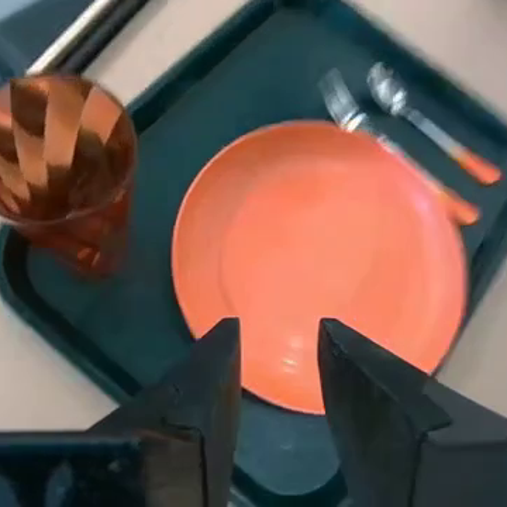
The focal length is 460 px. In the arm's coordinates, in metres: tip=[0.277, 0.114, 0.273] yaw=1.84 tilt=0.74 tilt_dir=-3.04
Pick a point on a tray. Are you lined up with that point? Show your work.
Tray: at (240, 86)
Spot straight below the gripper: (202, 407)
Gap right in the image ≈ 0.028 m
Gap up in the image ≈ 0.317 m
Image right, in the arm's axes = (cos(yaw), sin(yaw)) = (cos(1.84), sin(1.84)) = (-0.266, 0.964)
Image up, in the arm's axes = (-sin(yaw), cos(yaw)) = (-0.964, -0.266)
Move = gap right × image right + gap up × image up = 0.028 × (-0.266, 0.964) + 0.317 × (-0.964, -0.266) = (-0.313, -0.057) m
Target = tip + move = (0.277, 0.114) + (-0.313, -0.057) = (-0.036, 0.057) m
Distance to move = √((-0.313)² + (-0.057)²) = 0.318 m
Lined up (within 0.02 m)? 0.318 ≥ 0.02, so no
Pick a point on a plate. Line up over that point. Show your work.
Plate: at (314, 233)
Spot straight below the gripper: (202, 407)
Gap right in the image ≈ 0.099 m
Gap up in the image ≈ 0.155 m
Image right, in the arm's axes = (cos(yaw), sin(yaw)) = (cos(1.84), sin(1.84)) = (-0.266, 0.964)
Image up, in the arm's axes = (-sin(yaw), cos(yaw)) = (-0.964, -0.266)
Move = gap right × image right + gap up × image up = 0.099 × (-0.266, 0.964) + 0.155 × (-0.964, -0.266) = (-0.176, 0.054) m
Target = tip + move = (0.277, 0.114) + (-0.176, 0.054) = (0.101, 0.168) m
Distance to move = √((-0.176)² + 0.054²) = 0.184 m
Lined up before the move (within 0.02 m)? 0.184 ≥ 0.02, so no
